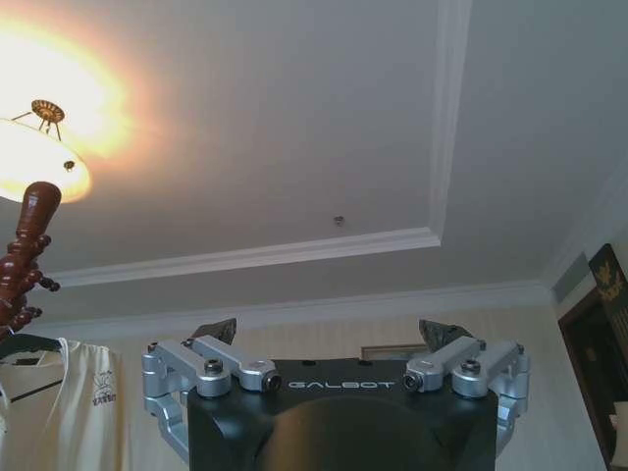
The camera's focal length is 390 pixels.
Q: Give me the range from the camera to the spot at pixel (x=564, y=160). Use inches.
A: Estimated at 83.6 in.
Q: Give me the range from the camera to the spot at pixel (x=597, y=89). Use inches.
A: Estimated at 67.1 in.
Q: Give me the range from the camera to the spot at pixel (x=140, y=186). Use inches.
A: Estimated at 98.3 in.
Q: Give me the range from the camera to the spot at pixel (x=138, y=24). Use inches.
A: Estimated at 61.2 in.
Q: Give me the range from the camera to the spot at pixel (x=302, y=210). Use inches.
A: Estimated at 108.5 in.
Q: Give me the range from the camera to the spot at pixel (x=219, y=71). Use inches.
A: Estimated at 68.8 in.
